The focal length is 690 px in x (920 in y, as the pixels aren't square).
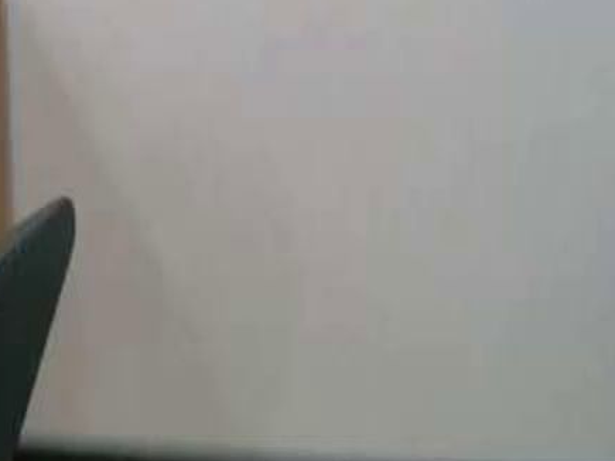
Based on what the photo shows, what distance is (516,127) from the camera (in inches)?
28.79

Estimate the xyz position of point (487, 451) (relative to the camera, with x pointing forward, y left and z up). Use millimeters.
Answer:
(814, -205, -189)

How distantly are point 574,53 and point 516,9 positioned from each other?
7.2 cm

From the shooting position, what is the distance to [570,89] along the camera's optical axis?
2.370ft

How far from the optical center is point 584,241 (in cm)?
75.9

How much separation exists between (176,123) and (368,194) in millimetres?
215

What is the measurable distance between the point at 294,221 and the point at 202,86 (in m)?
0.15

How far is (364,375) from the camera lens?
0.79m

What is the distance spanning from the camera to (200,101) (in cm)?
72.5

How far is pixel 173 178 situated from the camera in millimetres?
743

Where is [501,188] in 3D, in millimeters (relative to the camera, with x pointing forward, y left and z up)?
(746, -209, 35)

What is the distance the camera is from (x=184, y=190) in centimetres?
74.5

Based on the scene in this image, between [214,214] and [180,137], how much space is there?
0.239 feet

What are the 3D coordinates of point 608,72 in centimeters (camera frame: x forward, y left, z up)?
(71.8, -31.8, 12.6)

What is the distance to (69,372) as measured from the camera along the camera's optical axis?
2.596 feet

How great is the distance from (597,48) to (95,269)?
571 mm

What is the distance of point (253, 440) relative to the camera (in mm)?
811

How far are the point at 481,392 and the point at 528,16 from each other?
320 millimetres
